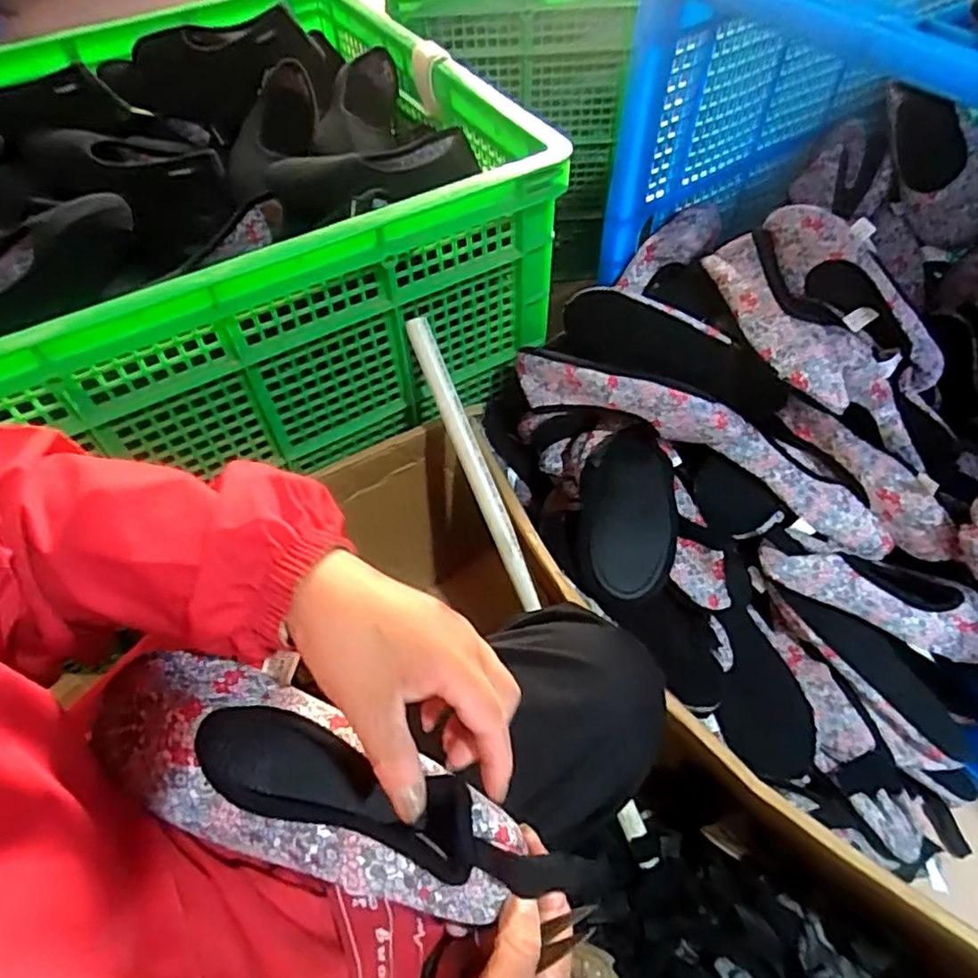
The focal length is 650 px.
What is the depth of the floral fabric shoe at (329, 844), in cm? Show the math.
Edge pixels: (123, 670), (490, 923)
Actual span across the line of sight ≈ 24.3 cm
Span in the image = sqrt((490 - 123)^2 + (923 - 670)^2) = 446 px
Depth = focal length * actual span / span in the image = 650 * 24.3 / 446 = 35.4 cm
